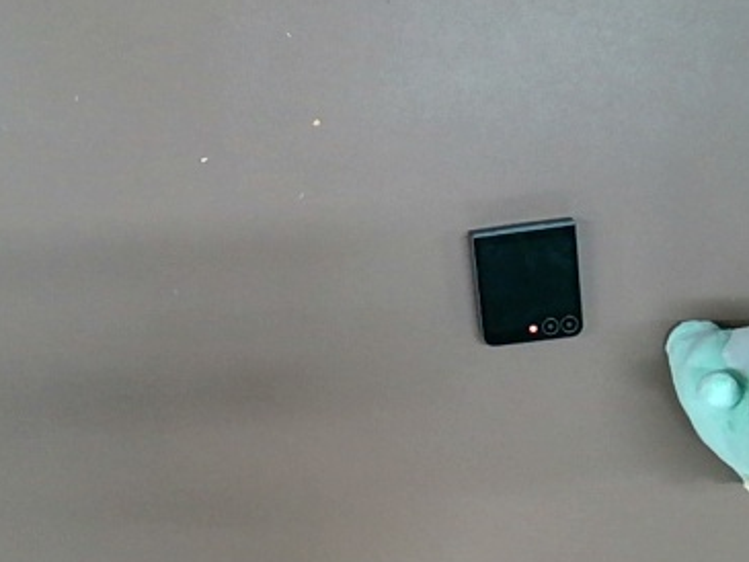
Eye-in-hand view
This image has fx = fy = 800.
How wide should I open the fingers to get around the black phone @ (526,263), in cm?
My estimate is 6.9 centimeters.
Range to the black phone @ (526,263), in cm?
Its depth is about 55.1 centimeters.
